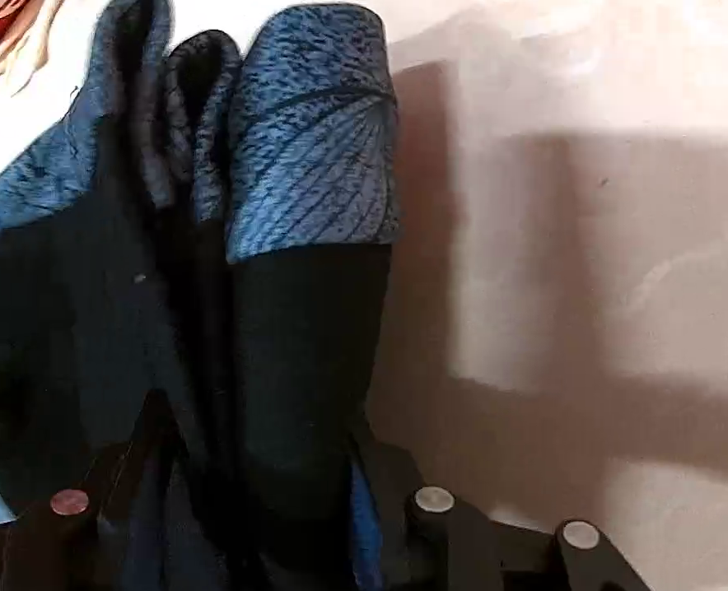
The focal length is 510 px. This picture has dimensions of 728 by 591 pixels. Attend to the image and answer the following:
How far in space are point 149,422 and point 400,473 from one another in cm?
5.0

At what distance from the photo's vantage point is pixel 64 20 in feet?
0.899

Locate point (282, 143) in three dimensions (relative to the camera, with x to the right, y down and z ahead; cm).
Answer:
(-1.5, -2.8, 9.0)

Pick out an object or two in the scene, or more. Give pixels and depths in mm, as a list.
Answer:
- pants (261, 309): 90 mm
- sheet (632, 46): 113 mm

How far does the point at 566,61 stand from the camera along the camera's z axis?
0.408 feet

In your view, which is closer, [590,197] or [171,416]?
[171,416]

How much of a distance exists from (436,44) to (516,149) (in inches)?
1.65

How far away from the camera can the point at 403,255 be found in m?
0.156

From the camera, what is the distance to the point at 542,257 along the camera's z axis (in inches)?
5.30

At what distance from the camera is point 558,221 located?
0.131 meters

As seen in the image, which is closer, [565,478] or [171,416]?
[171,416]

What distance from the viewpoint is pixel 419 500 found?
0.262ft

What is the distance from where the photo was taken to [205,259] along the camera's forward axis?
3.61 inches

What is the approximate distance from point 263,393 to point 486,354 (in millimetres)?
77

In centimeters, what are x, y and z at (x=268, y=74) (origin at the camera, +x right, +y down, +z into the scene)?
(-1.8, -4.4, 9.3)

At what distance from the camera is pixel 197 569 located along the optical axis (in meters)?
0.094

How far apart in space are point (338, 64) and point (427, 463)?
0.121m
